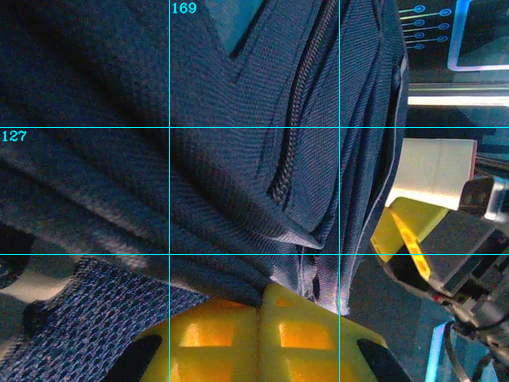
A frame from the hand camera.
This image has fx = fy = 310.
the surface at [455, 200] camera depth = 51 cm
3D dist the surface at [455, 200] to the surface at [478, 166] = 12 cm
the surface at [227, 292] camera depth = 7 cm
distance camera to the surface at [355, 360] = 6 cm
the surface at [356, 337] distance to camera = 6 cm
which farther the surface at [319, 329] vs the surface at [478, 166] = the surface at [478, 166]
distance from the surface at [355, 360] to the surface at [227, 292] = 3 cm
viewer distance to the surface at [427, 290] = 26 cm
